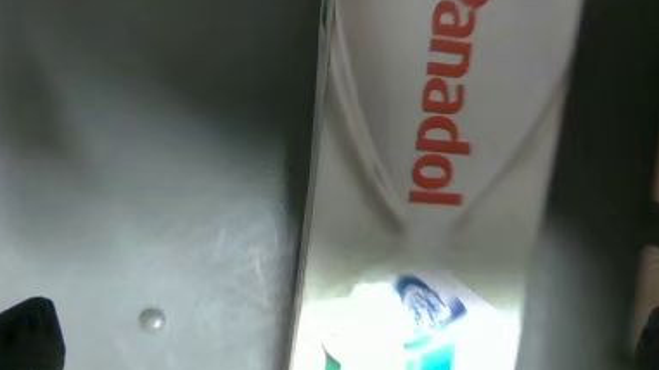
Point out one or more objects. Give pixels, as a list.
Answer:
- white medicine box (436, 139)

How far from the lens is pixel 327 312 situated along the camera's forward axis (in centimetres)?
12.4

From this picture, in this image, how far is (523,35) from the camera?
0.112 meters

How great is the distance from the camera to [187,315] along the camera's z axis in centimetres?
14.6

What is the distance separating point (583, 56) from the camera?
132mm

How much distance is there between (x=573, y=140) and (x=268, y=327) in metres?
0.090

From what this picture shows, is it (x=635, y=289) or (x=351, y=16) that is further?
(x=635, y=289)

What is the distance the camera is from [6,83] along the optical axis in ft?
0.425

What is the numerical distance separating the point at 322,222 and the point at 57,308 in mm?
73

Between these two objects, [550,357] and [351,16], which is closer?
[351,16]

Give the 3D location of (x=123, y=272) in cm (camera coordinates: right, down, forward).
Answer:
(-5.0, 2.1, 14.2)

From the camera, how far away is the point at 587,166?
138mm

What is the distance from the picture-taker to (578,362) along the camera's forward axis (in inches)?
5.92

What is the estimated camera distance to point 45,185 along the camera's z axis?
0.136 m

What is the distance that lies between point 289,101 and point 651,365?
9.1cm

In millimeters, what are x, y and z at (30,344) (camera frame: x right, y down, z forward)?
(-42, 23, 84)
